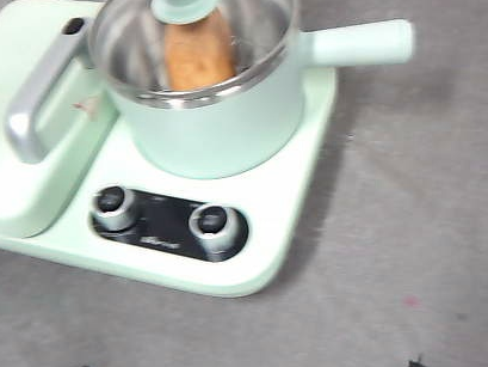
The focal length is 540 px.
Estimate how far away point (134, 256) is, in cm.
41.1
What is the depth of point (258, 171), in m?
0.433
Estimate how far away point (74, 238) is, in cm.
42.7
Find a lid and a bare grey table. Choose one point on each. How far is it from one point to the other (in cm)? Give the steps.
Lid: pixel (172, 17), depth ~ 37.6 cm
Bare grey table: pixel (481, 209), depth ~ 44.7 cm
Gap in the image plane ~ 27.7 cm
Depth gap = 44.7 - 37.6 = 7.1 cm
Total distance = sqrt(gap in the image plane**2 + depth gap**2) = sqrt(27.7**2 + 7.1**2) = 28.6 cm
